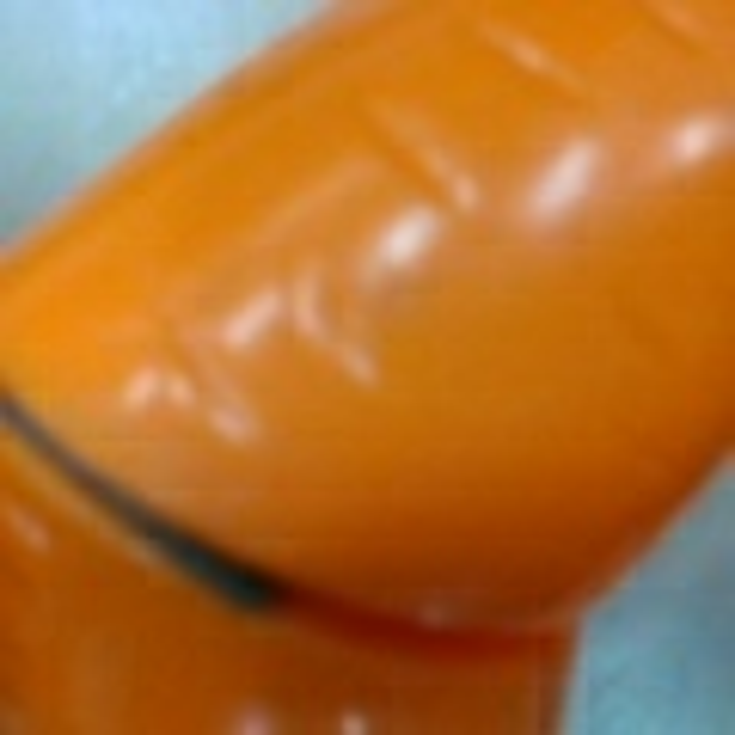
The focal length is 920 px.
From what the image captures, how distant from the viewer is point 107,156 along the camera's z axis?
0.065 metres

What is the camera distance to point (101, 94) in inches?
2.53

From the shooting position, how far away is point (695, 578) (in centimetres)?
7.9

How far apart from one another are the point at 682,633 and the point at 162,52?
6.2cm

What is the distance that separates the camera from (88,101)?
6.4 centimetres

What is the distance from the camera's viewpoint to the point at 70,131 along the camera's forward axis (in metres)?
0.065

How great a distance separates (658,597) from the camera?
3.15 inches

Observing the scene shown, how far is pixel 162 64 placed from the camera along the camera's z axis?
64 mm

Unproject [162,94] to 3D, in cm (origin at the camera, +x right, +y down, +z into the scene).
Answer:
(-1.6, -2.1, 6.4)

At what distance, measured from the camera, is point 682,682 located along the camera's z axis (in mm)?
83

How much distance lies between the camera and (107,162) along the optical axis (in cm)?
6.5

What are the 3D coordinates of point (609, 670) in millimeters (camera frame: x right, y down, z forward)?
(19, 24, 82)

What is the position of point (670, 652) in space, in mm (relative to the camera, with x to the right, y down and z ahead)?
(24, 22, 82)
